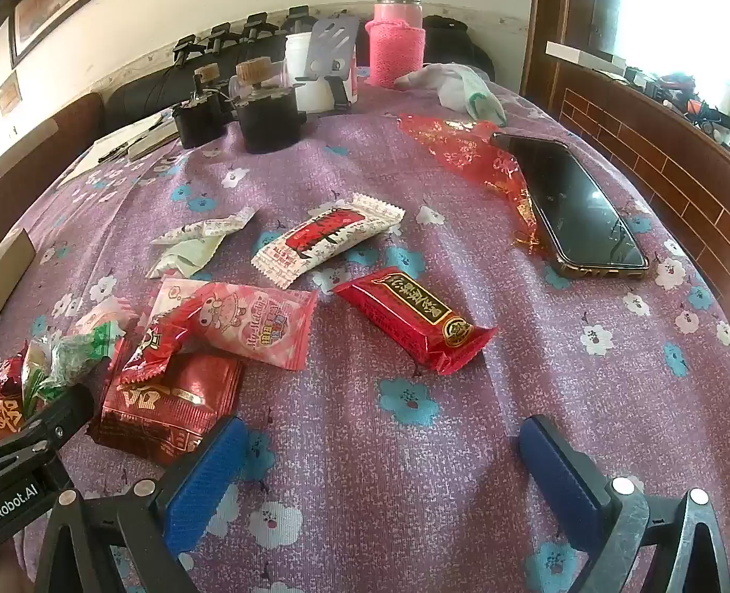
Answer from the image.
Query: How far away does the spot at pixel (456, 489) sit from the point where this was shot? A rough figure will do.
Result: 9 centimetres.
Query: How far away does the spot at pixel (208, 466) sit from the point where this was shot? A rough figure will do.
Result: 7 centimetres.
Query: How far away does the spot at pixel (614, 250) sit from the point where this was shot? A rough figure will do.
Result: 16 centimetres.
